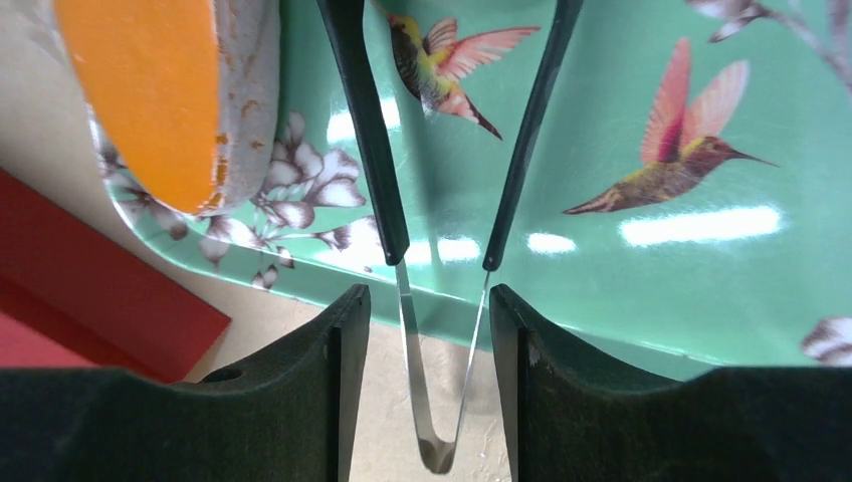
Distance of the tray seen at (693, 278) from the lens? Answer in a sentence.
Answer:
In camera coordinates, the tray has a depth of 16.8 cm.
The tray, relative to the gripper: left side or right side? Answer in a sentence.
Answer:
The side of the gripper that the tray is on is the right.
